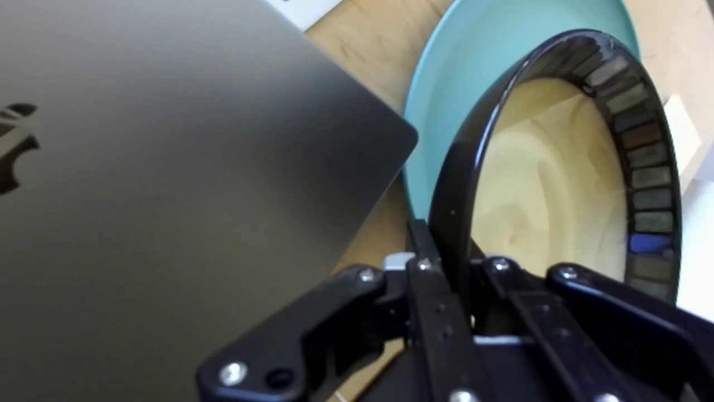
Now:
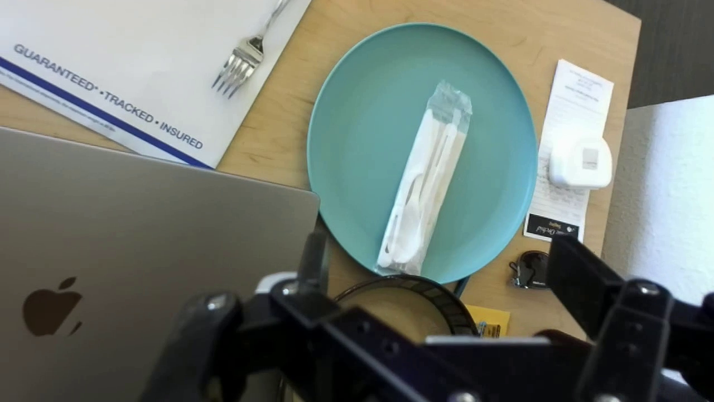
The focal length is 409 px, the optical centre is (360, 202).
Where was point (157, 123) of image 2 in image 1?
out of view
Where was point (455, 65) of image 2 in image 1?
hidden
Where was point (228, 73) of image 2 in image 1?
out of view
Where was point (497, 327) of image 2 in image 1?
hidden
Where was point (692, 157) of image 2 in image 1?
out of view
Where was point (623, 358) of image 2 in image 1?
on the gripper
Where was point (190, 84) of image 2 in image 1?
out of view
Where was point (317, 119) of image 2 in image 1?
[439, 37]
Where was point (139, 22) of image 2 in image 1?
out of view
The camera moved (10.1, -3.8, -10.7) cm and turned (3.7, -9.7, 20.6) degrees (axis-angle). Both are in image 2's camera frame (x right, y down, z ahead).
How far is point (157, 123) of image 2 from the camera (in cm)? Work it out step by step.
Match in image 1: out of view, so can't triangulate
Depth ≈ 34.1 cm
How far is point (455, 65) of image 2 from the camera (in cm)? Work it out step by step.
Match in image 1: hidden, so can't triangulate
Depth ≈ 44.0 cm
